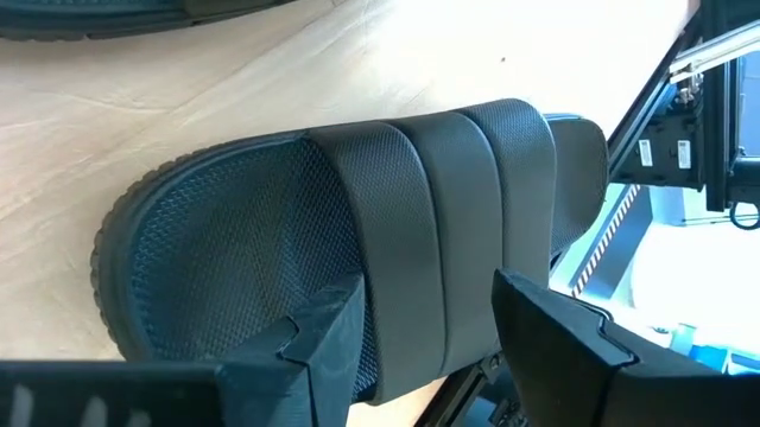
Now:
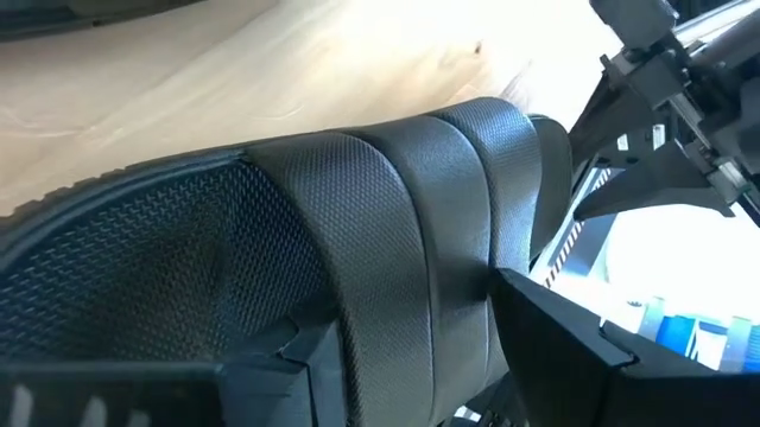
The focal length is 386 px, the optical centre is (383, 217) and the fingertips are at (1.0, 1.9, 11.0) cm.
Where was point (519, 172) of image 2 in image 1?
[531, 169]
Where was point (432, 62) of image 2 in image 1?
[462, 69]
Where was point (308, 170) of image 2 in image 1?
[352, 150]
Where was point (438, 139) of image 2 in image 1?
[460, 133]
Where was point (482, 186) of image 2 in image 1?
[494, 179]
